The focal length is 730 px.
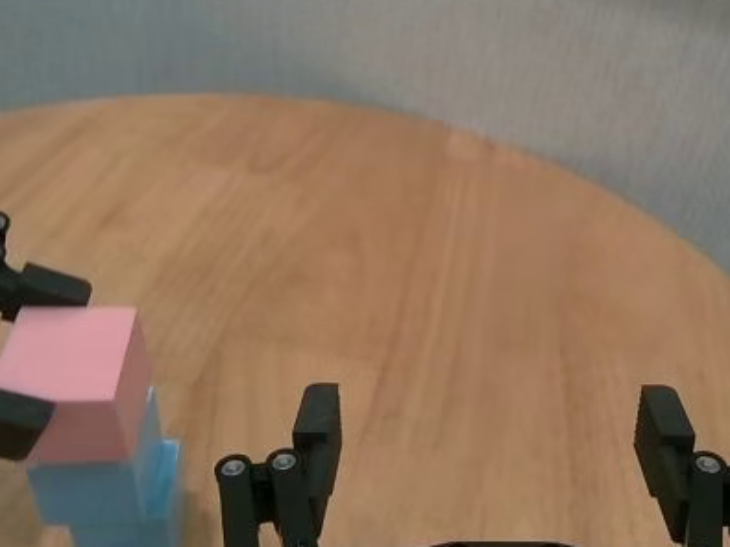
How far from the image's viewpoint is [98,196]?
42.5 cm

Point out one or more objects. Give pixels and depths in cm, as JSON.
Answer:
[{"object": "pink block", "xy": [78, 385], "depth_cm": 19.3}, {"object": "round table", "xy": [461, 246], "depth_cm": 41.1}]

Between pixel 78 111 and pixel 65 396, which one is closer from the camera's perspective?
pixel 65 396

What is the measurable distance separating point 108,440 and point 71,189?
0.871 ft

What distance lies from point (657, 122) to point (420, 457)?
0.913ft

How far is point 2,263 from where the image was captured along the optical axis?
0.205 m

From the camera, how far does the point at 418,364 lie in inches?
13.37

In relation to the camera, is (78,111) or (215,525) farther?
(78,111)

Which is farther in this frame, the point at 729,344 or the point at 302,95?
the point at 302,95

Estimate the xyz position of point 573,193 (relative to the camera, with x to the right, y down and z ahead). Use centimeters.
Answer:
(13.6, -5.2, 46.2)

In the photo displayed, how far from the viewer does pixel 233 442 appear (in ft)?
0.993

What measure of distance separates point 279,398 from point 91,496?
102 mm

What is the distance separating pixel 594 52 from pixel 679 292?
16.2 cm

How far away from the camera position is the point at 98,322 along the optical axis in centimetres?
20.6

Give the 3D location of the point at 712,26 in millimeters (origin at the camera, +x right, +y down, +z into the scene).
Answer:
(204, -145, 399)

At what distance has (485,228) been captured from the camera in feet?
1.395

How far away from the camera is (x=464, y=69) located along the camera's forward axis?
491mm

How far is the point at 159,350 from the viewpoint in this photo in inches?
13.34
